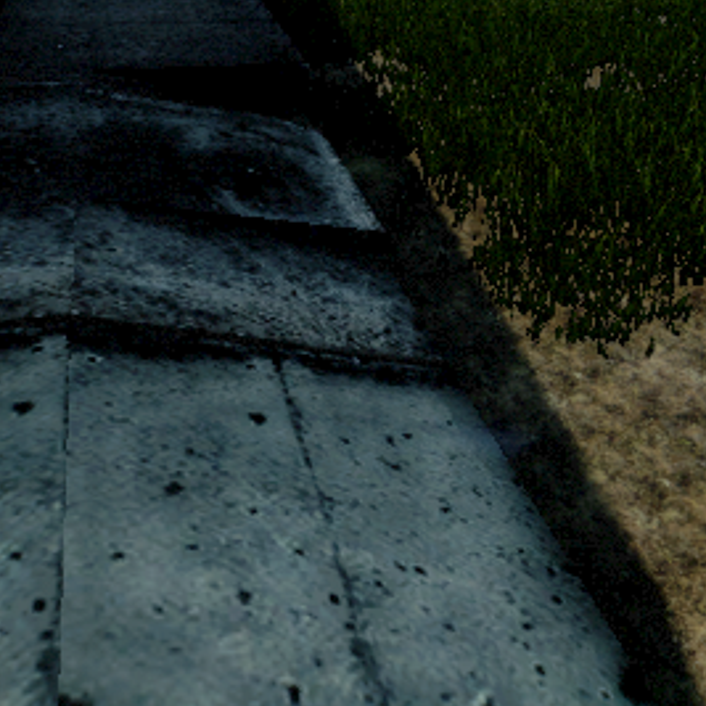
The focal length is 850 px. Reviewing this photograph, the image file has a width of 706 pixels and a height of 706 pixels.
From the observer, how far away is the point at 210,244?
18.8ft

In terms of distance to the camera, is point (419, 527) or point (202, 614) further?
point (419, 527)

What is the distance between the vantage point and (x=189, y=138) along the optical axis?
283 inches

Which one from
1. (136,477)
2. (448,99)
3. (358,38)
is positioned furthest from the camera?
(358,38)

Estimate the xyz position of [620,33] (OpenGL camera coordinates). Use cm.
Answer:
(399, 479, -1197)

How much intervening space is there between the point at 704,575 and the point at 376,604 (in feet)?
5.36

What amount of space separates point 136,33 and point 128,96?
6.51ft

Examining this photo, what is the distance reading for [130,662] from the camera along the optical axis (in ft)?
9.49

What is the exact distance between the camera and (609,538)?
4128 millimetres

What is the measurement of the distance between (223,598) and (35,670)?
2.18ft

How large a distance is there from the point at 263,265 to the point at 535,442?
2.19 meters

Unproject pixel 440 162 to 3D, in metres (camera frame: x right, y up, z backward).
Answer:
(0.81, 1.76, -7.58)

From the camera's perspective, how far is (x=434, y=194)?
7505mm

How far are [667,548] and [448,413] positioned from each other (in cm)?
137

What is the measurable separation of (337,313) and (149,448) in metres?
1.94

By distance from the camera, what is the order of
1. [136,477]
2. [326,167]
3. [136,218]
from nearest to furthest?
[136,477] → [136,218] → [326,167]

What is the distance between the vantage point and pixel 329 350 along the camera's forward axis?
501 centimetres

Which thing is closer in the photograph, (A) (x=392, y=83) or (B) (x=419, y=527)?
(B) (x=419, y=527)

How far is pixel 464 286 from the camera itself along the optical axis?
6134 millimetres

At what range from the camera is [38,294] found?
184 inches

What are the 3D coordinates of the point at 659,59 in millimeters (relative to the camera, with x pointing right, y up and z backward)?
(3846, 3688, -10031)

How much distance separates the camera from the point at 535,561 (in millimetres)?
3936

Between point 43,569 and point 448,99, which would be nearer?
point 43,569
